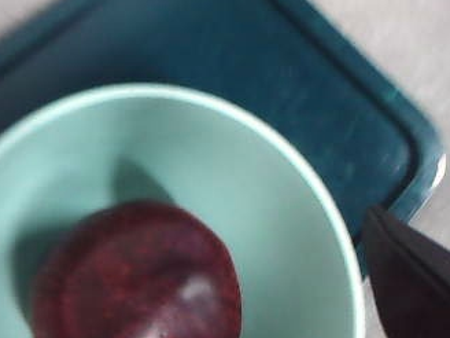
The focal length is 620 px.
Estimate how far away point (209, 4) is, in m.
0.273
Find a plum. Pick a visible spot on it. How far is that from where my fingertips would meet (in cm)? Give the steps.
Where the fingertips would meet: at (184, 227), depth: about 12.3 cm
Plum: at (137, 304), depth: about 16.8 cm
Ahead = object depth - fingertip depth = 16.8 - 12.3 = 4.5 cm
Right of the fingertips: about -1.2 cm
Down from the fingertips: about 3.1 cm
Straight-line distance = sqrt(ahead^2 + right^2 + down^2) = sqrt(4.5^2 + (-1.2)^2 + 3.1^2) = 5.6 cm
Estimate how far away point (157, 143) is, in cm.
21.8
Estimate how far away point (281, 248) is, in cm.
21.0
